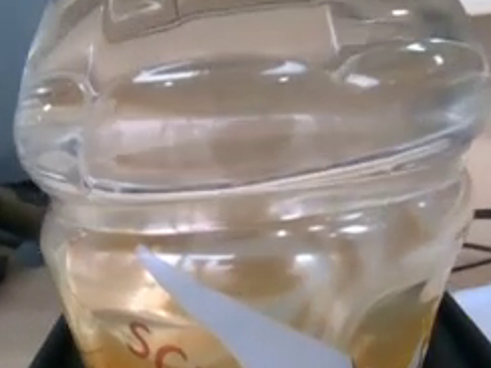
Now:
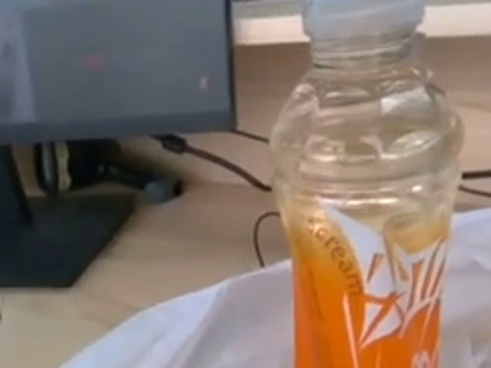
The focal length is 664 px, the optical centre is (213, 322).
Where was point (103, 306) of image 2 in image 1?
out of view
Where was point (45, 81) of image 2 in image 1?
out of view
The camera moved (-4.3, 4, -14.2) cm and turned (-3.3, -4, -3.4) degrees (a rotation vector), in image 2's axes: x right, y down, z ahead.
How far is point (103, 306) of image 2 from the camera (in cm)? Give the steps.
Same point in image 1: out of view, so can't triangulate
Depth by eye: about 50.3 cm
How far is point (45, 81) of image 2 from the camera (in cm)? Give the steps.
Same point in image 1: out of view, so can't triangulate
Depth by eye: about 52.0 cm
